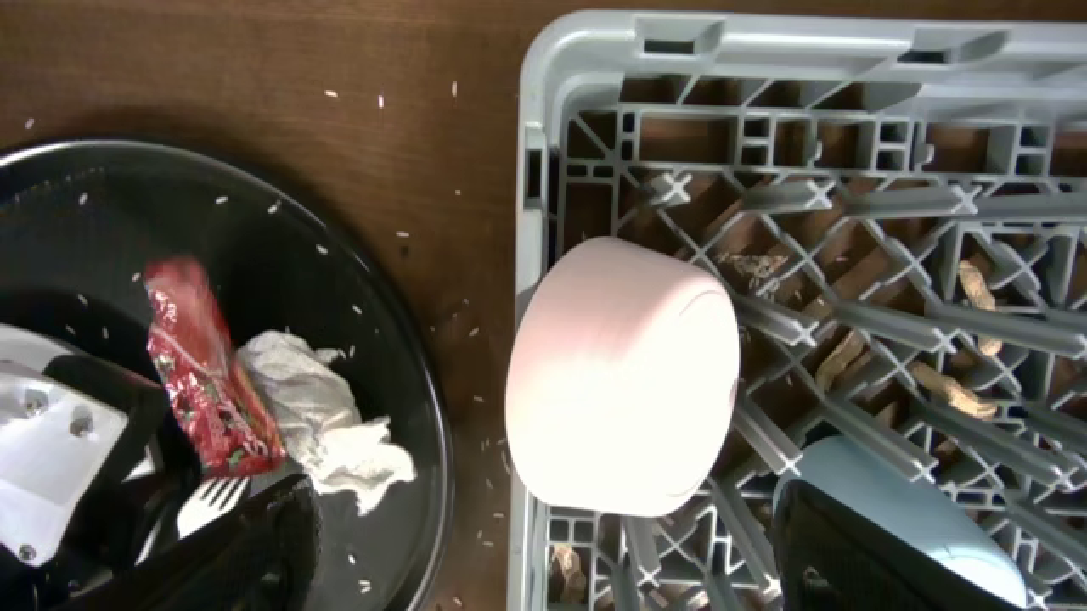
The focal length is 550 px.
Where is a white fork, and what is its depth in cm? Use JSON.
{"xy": [221, 491], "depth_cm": 32.6}
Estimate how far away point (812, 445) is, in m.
0.286
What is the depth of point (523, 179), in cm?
20.3
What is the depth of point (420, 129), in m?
0.299
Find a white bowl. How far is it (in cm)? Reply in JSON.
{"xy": [624, 362], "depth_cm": 18.5}
